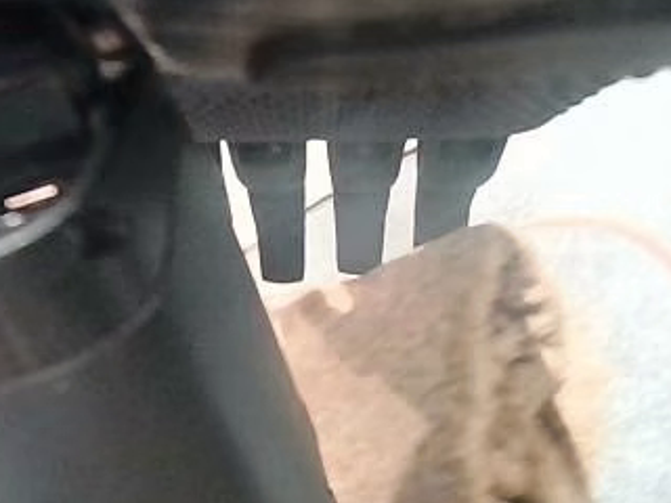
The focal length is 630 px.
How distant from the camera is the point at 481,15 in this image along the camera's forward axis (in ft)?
0.174

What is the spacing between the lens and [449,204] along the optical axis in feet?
0.392

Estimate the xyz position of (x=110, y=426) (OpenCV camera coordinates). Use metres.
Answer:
(-0.022, 0.017, 0.060)

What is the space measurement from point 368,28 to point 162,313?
0.031 metres

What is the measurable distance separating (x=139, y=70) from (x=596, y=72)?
0.041 metres

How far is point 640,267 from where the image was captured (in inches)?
7.79

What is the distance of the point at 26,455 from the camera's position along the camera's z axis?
5.9 cm

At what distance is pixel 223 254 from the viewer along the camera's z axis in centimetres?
6.7

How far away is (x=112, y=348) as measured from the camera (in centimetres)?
5.7

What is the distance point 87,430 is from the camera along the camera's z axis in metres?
0.060

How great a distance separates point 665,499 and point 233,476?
0.415ft

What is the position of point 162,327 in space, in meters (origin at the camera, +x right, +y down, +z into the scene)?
(-0.017, 0.007, 0.060)

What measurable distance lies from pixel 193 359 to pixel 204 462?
0.042 ft

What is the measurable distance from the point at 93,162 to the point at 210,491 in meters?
0.038

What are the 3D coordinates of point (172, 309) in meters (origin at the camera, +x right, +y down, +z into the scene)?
(-0.016, 0.006, 0.060)

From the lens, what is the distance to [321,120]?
66mm

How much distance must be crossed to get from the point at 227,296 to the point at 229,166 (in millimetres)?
44

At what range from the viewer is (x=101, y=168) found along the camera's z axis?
0.180 feet
